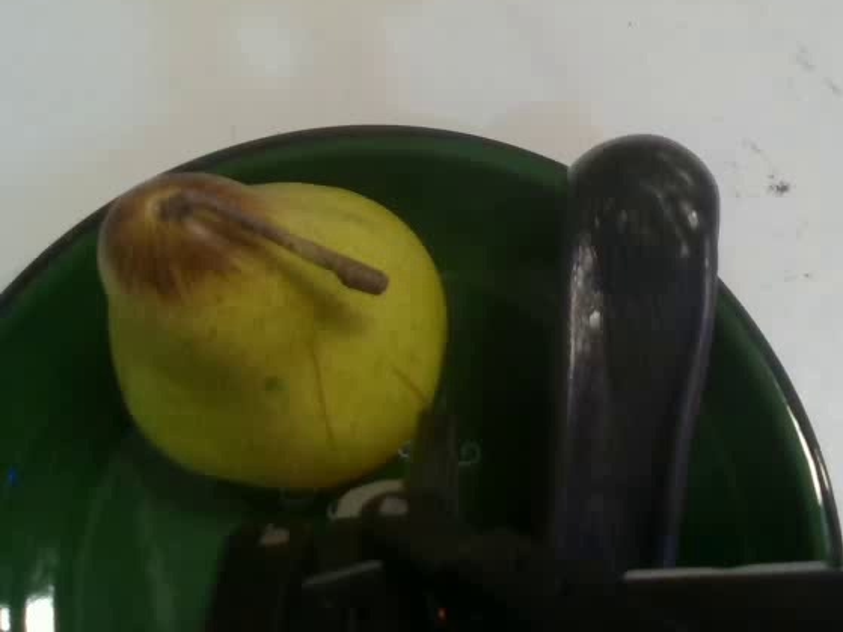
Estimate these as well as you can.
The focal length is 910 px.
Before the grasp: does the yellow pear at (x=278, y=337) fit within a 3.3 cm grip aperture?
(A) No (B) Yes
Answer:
A
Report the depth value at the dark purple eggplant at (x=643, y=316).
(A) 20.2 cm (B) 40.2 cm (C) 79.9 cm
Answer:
A
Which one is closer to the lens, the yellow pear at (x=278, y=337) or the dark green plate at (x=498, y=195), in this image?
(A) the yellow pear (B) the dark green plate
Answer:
A
